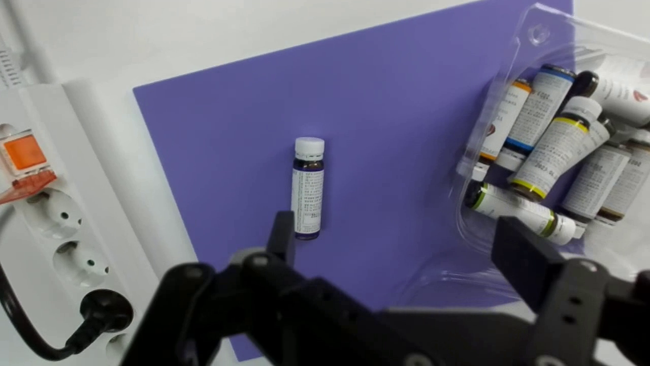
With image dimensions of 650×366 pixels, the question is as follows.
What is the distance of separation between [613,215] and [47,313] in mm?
487

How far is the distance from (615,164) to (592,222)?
1.93 inches

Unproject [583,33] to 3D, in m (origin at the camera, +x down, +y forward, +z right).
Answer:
(-0.108, 0.266, 0.184)

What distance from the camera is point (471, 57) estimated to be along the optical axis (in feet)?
0.902

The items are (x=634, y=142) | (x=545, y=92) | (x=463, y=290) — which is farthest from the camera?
(x=463, y=290)

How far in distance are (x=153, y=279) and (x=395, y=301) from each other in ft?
0.703

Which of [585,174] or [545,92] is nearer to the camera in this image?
[545,92]

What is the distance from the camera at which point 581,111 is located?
0.818 feet

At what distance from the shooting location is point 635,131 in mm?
272

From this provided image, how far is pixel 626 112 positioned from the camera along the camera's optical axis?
0.261m

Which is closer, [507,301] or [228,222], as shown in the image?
[228,222]

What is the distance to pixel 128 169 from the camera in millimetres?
296

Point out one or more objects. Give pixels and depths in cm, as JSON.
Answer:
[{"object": "lid", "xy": [442, 281], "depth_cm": 33.4}]

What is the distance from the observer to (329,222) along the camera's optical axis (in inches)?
12.31

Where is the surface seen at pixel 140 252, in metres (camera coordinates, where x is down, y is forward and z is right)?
(0.057, 0.316, -0.157)

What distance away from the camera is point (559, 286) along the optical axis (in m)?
0.098

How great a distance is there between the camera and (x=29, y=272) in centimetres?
31.9

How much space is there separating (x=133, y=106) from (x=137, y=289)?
146mm
